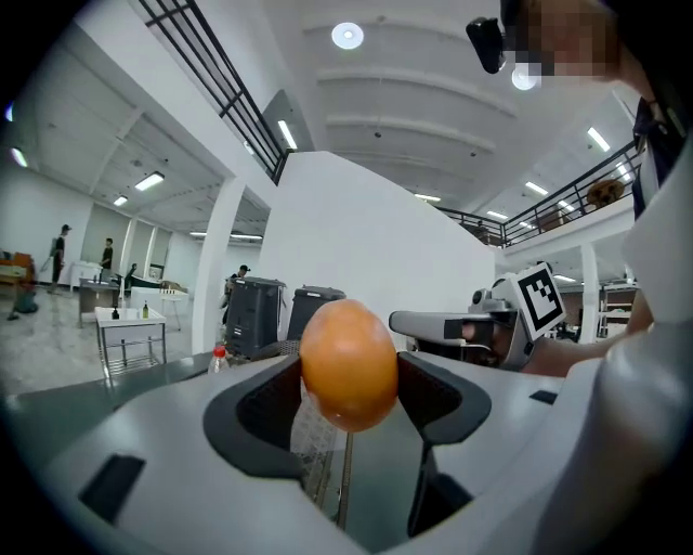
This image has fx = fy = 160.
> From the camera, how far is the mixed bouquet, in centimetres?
mixed bouquet not found
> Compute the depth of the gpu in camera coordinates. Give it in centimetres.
not in view
